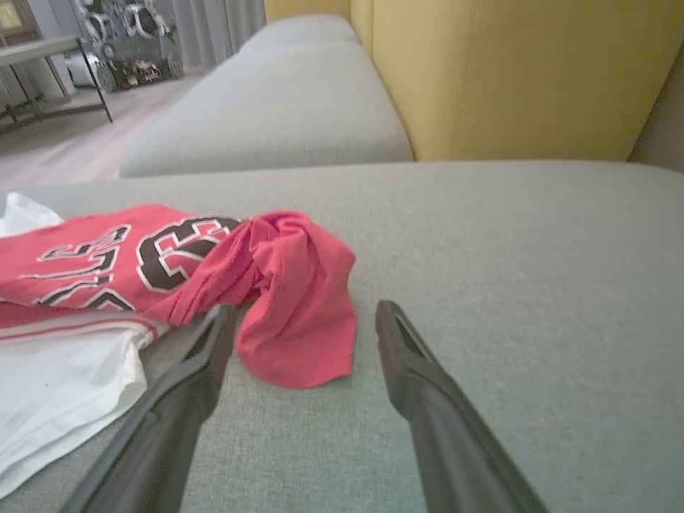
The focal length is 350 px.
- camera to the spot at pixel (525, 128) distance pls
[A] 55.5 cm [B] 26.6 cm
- A
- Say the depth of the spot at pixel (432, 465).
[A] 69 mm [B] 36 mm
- A
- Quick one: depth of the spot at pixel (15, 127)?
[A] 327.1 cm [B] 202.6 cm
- B
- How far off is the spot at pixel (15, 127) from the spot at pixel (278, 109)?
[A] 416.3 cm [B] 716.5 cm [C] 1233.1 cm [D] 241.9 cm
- D
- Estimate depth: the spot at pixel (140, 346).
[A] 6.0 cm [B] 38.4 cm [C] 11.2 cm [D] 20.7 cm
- D
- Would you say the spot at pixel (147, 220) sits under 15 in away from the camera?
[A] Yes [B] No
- A
